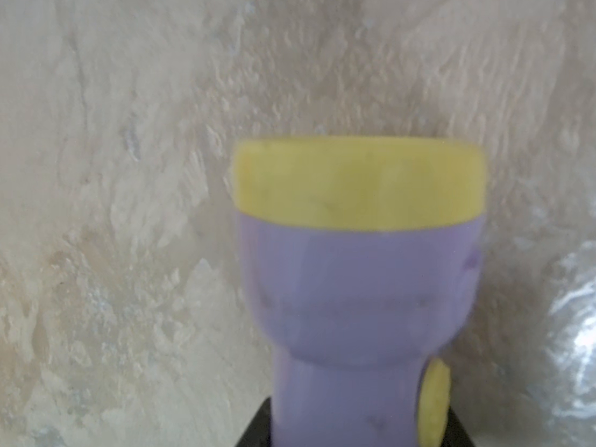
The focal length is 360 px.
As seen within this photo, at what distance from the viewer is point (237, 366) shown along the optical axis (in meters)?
0.121

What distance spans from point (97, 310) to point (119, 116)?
0.066m

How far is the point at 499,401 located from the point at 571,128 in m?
0.064

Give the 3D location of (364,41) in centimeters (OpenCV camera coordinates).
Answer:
(1.7, -4.2, 8.7)

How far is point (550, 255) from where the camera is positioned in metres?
0.076

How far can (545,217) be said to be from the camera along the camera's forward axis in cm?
7.5

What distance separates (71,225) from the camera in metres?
0.143

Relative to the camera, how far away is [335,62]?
0.299 ft

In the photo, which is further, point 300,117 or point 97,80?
point 97,80

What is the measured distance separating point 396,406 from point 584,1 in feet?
0.278

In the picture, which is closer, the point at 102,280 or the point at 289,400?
the point at 289,400

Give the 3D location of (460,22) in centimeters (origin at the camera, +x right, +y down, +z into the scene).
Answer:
(3.7, -4.2, 7.7)

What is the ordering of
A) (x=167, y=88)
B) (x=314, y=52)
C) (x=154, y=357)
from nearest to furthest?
(x=314, y=52) → (x=167, y=88) → (x=154, y=357)

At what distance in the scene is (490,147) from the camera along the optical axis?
0.256ft

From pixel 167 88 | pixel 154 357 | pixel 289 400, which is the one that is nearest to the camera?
pixel 289 400

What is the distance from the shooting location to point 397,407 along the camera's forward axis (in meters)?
0.065

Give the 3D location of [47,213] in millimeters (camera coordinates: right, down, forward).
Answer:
(-89, -3, 148)

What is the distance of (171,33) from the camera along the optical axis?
111 mm

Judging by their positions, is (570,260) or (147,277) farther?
(147,277)

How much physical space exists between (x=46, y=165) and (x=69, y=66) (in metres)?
0.034

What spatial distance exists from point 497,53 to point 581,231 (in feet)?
0.136

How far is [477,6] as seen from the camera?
0.075 metres

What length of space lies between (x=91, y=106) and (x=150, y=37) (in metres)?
0.032
